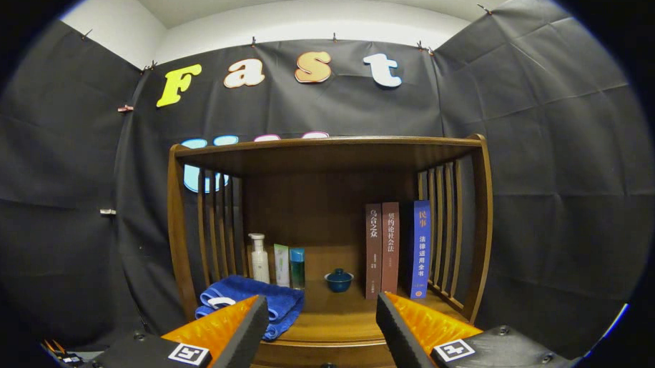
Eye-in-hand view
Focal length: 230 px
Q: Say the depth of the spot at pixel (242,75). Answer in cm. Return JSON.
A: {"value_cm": 111.6}
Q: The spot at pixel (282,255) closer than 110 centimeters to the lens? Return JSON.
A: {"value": true}
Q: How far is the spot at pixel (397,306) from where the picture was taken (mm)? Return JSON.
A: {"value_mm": 112}
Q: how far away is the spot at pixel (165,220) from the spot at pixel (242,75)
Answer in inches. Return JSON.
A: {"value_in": 38.7}
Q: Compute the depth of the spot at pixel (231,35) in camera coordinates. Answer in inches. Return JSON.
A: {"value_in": 47.1}
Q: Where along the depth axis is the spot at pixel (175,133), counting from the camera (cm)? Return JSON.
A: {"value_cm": 103.7}
